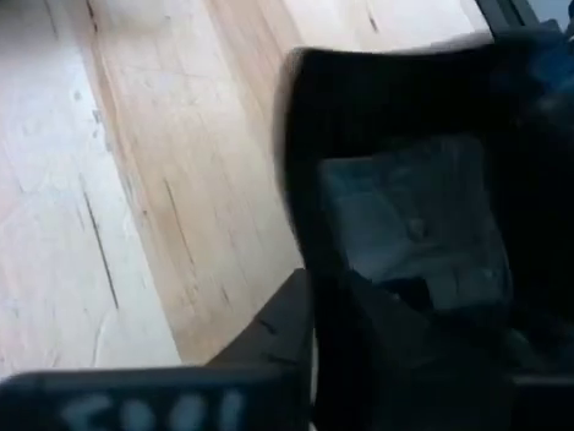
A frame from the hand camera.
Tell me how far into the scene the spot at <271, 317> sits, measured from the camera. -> 7.6 cm
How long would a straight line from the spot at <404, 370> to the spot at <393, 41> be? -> 11.8 cm
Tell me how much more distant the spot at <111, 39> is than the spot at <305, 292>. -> 4.1 cm
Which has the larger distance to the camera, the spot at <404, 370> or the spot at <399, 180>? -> the spot at <399, 180>
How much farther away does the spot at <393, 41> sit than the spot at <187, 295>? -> 2.4 cm
